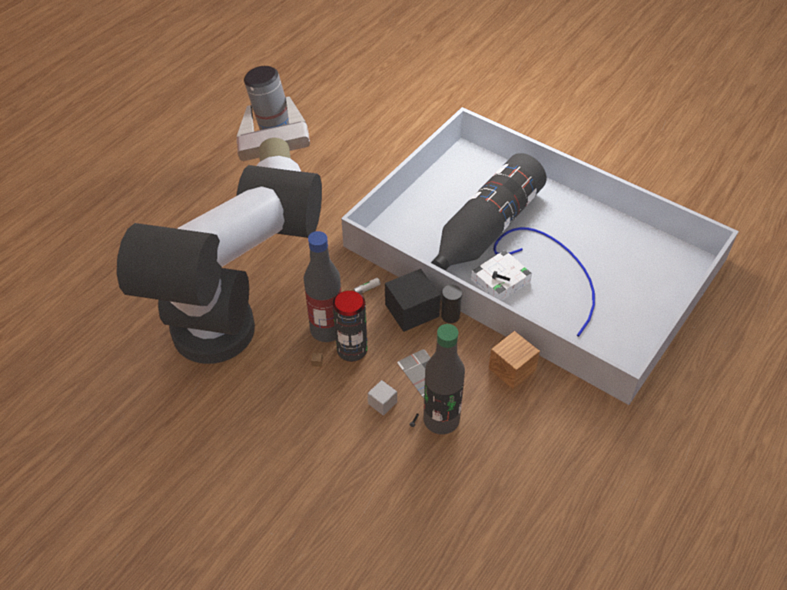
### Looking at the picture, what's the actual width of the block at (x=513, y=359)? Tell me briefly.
Width-wise, the block at (x=513, y=359) comes in at 0.08 meters.

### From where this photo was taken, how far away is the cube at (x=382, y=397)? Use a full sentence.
The image puts the cube at (x=382, y=397) at a depth of 1.40 meters.

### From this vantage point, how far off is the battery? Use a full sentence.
From the viewpoint of this photo, the battery is 1.58 meters away.

